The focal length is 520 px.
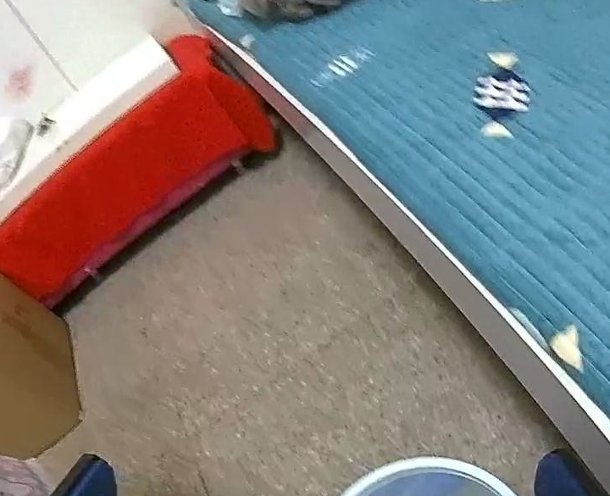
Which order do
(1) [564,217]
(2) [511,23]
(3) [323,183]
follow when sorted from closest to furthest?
(1) [564,217], (2) [511,23], (3) [323,183]

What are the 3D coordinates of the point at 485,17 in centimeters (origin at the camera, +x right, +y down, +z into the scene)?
(25.9, -34.6, 68.6)

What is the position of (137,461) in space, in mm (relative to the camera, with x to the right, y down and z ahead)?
(-354, 435, 985)

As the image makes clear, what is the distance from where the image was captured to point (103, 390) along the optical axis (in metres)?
1.15

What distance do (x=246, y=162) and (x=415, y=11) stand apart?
760mm

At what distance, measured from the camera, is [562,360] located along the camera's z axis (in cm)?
36.9

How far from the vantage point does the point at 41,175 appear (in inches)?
46.11

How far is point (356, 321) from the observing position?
0.98 meters

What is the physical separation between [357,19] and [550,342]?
63.5 centimetres

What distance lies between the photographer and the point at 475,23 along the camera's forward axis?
2.242 ft

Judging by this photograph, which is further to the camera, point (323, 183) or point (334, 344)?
point (323, 183)

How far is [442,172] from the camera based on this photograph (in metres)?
0.53

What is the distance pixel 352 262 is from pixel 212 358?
355 millimetres

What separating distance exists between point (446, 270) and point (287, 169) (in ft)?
2.79

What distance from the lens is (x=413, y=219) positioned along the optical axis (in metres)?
0.55

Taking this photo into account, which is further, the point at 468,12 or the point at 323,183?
the point at 323,183

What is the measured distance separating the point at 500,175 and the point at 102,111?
3.226 feet

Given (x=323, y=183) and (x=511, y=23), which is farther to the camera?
(x=323, y=183)

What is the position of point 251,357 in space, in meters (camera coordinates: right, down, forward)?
(-0.109, 0.218, 1.032)

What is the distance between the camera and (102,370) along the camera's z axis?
119.4 cm

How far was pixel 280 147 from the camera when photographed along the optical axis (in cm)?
141.5

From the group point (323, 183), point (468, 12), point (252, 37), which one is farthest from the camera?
point (323, 183)

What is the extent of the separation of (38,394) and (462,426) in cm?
89.0
